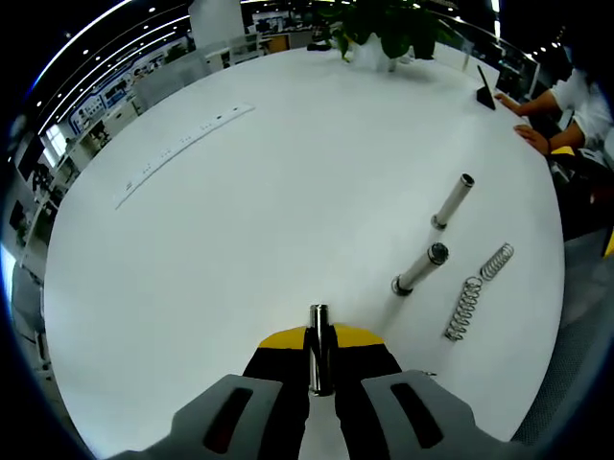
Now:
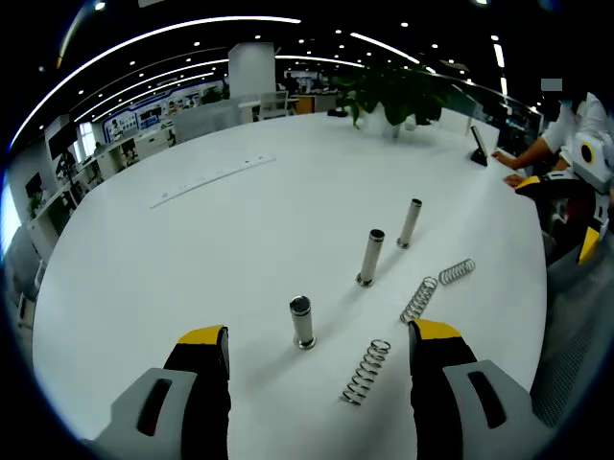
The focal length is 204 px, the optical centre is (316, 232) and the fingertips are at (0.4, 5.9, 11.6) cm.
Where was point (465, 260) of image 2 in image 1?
[503, 245]
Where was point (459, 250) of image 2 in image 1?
[491, 229]
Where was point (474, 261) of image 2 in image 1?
[511, 245]
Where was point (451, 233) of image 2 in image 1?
[482, 203]
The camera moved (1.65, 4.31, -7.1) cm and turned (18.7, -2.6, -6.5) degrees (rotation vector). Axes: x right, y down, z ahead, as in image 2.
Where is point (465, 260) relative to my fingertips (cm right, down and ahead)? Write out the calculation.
Match in image 1: (503, 245)
Lens distortion: large, but it has little effect on this depth
Without the rotation = (503, 245) rotated by (-18.7, 2.6, 6.5) degrees = (534, 344)
Disparity in y = 344 - 260 = 84 px
Pixels from centre = 344 - 232 = 112 px
Depth = (focal length * move down - pixels from centre * move ahead) / disparity = (204 * 4.31 - 112 * (-7.1)) / 84 = (879.24 - (-795.2)) / 84 = 1674.44 / 84 = 19.9 cm
Right of the camera ~ 18.4 cm
Down from the camera ~ 3.5 cm
Offset = (right, down, depth) - fingertips = (18.4, 3.5, 19.9) - (0.4, 5.9, 11.6) = (18.0, -2.4, 8.3) cm
If I closed now, would that point be between the fingertips? no
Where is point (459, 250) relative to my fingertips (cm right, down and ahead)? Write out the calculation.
Match in image 1: (491, 229)
Lens distortion: large, but it has little effect on this depth
Without the rotation = (491, 229) rotated by (-18.7, 2.6, 6.5) degrees = (516, 322)
Disparity in y = 322 - 250 = 72 px
Pixels from centre = 322 - 232 = 90 px
Depth = (focal length * move down - pixels from centre * move ahead) / disparity = (204 * 4.31 - 90 * (-7.1)) / 72 = (879.24 - (-639)) / 72 = 1518.24 / 72 = 21.1 cm
Right of the camera ~ 18.1 cm
Down from the camera ~ 2.3 cm
Offset = (right, down, depth) - fingertips = (18.1, 2.3, 21.1) - (0.4, 5.9, 11.6) = (17.7, -3.6, 9.5) cm
If I closed now, would that point be between the fingertips? no
